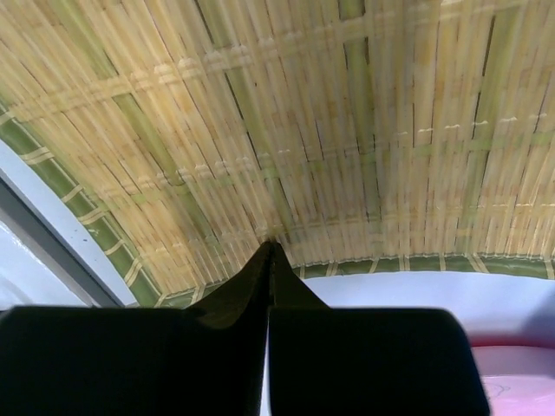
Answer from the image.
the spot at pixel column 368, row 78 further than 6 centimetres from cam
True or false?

True

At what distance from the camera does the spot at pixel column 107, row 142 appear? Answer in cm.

12.0 centimetres

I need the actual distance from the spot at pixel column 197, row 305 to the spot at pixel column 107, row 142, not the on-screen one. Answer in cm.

7.5 centimetres

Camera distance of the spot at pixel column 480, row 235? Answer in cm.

13.7 centimetres

